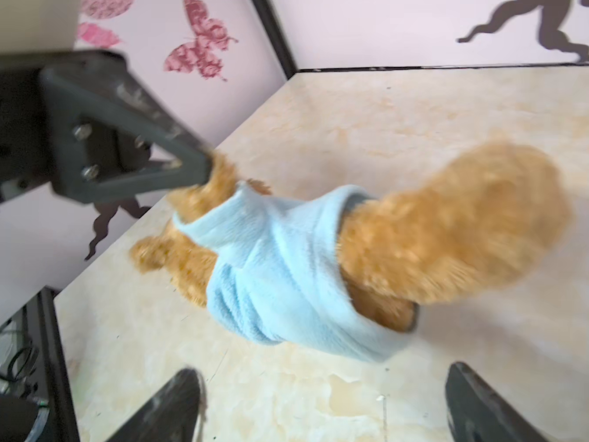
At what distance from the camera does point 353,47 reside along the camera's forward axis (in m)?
0.643

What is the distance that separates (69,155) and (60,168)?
10 mm

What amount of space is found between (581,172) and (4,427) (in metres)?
0.653

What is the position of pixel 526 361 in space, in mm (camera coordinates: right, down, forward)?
(176, 98, 210)

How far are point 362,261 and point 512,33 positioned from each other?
1.629 ft

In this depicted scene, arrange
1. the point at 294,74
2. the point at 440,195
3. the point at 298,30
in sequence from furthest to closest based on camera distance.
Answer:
1. the point at 294,74
2. the point at 298,30
3. the point at 440,195

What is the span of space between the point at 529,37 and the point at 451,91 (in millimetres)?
129

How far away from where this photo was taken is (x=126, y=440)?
7.1cm

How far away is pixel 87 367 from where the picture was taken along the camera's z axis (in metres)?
0.432

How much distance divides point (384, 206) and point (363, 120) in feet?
1.253

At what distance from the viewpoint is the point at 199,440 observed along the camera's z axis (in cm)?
29.5

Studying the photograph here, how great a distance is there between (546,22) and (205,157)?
0.524 meters

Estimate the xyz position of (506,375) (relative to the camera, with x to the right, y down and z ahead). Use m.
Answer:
(0.160, 0.108, 0.211)

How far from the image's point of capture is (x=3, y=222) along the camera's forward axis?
57.9 centimetres

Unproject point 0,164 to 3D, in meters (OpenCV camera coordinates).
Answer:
(-0.135, -0.025, 0.149)

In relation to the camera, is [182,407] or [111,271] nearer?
[182,407]

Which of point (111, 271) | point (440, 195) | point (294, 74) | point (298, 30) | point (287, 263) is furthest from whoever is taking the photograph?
point (294, 74)

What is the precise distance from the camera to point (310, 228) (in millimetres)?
172

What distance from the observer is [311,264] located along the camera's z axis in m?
0.163

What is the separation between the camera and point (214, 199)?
0.542ft

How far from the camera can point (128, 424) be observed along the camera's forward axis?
0.247 feet

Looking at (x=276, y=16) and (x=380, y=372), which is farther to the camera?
(x=276, y=16)
